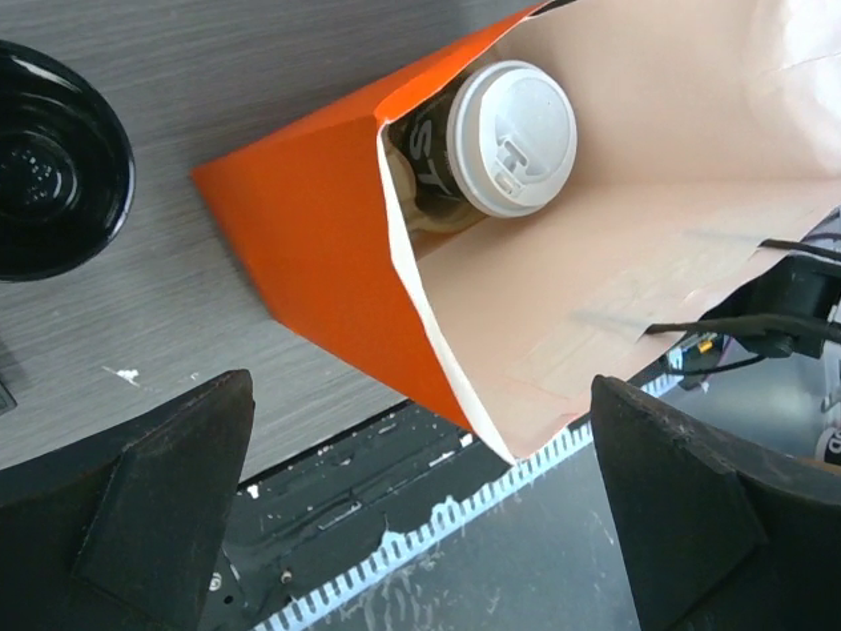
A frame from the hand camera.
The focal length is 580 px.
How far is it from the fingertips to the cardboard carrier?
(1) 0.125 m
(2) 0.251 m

(2)

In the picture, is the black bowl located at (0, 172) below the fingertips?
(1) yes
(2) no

(2)

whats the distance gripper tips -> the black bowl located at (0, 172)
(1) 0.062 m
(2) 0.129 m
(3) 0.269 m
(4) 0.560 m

(3)

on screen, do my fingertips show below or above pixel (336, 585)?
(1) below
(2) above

(2)

